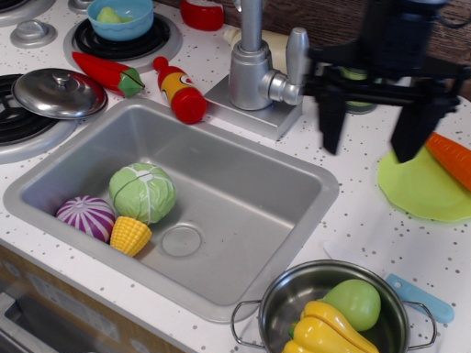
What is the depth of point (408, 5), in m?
0.302
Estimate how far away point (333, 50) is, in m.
0.330
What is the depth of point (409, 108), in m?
0.363
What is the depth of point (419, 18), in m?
0.307
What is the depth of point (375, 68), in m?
0.325
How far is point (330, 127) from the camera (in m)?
0.347
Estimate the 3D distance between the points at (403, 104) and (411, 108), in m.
0.012
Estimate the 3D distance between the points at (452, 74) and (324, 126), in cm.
8.1
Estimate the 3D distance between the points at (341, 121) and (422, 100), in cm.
5.1
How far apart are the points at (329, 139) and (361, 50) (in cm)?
5.7
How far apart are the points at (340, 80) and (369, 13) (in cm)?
4.7
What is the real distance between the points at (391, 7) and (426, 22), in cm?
2.2
